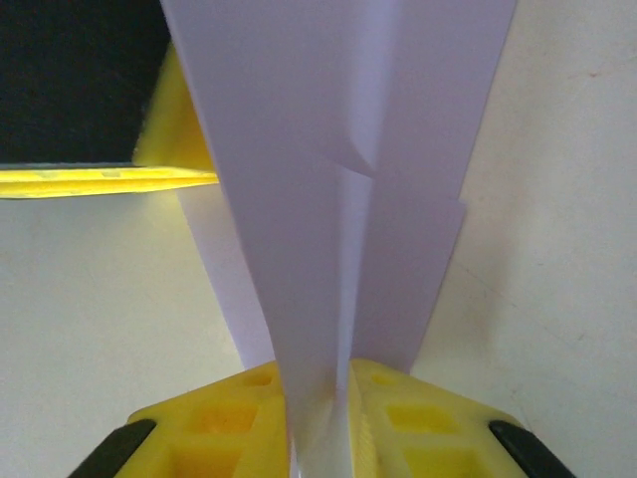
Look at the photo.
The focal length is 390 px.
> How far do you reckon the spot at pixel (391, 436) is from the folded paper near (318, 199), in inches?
around 2.3 in
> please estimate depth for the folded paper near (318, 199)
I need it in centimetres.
around 10.1 cm
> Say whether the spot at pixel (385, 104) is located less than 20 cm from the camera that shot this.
yes
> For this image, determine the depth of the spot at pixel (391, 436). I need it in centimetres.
around 6.0 cm
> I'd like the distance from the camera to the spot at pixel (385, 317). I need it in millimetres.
around 95 mm
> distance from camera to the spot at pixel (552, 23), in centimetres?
around 9.2 cm
